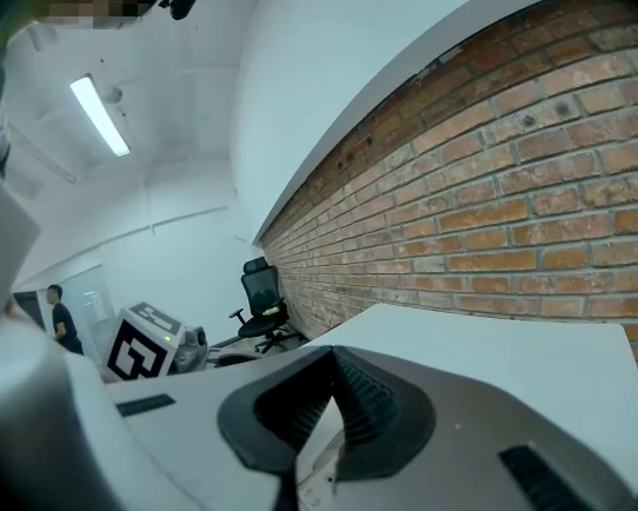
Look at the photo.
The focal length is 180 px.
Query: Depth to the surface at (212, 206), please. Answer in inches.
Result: 104.6 in
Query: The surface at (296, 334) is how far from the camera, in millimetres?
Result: 2138 mm
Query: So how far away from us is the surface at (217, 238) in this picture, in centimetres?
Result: 264.5 cm
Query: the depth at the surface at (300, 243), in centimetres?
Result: 134.2 cm
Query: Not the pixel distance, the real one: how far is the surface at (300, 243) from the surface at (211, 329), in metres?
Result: 2.229 m
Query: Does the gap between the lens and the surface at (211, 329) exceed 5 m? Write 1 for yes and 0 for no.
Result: 0
